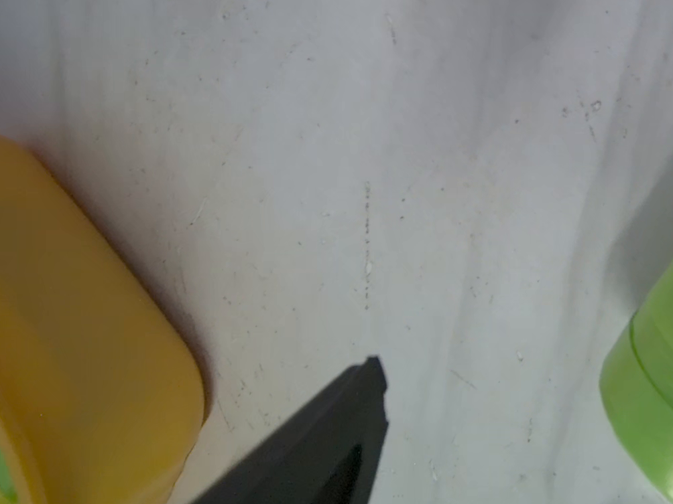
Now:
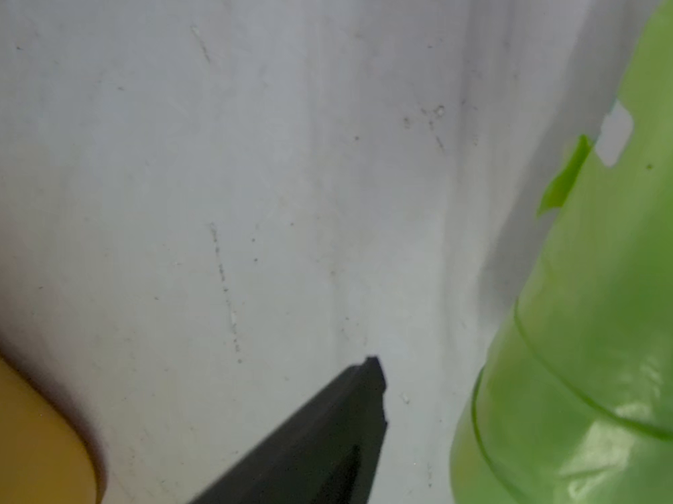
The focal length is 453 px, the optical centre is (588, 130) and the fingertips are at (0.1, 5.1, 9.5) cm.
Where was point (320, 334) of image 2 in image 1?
[449, 290]
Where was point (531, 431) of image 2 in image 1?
out of view
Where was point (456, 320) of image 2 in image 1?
[580, 287]
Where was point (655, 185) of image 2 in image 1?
out of view
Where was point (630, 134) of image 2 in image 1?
out of view
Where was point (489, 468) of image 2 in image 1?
[652, 386]
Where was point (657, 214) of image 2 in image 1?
out of view
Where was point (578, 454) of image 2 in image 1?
out of view
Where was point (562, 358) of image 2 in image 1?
out of view
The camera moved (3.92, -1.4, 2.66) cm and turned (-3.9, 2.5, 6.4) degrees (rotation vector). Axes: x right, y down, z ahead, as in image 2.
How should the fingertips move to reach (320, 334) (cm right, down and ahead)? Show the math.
In image 1: (449, 290)
Lens distortion: small
With the camera's turn undone = (449, 290) rotated by (3.9, -2.5, -6.4) degrees = (447, 273)
Disparity in x = 447 - 320 = 127 px
Pixels from centre = 447 - 588 = -141 px
Depth = (focal length * move right - pixels from centre * move ahead) / disparity = (453 * 3.92 - (-141) * 2.66) / 127 = (1775.76 - (-375.06)) / 127 = 2150.82 / 127 = 16.9 cm
Right of the camera ≈ -10.0 cm
Down from the camera ≈ 7.2 cm
From the fingertips = (right, down, depth) - fingertips = (-10.0, 7.2, 16.9) - (0.1, 5.1, 9.5) = (-10.1, 2.1, 7.4) cm
Is that point where the fingertips would close? no
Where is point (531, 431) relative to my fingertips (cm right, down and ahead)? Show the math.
In image 1: out of view, so can't triangulate
Estimated depth ≈ 8.8 cm
Right of the camera ≈ -1.1 cm
Down from the camera ≈ 5.5 cm
From the fingertips = (right, down, depth) - fingertips = (-1.1, 5.5, 8.8) - (0.1, 5.1, 9.5) = (-1.2, 0.4, -0.7) cm
Is that point where the fingertips would close? yes
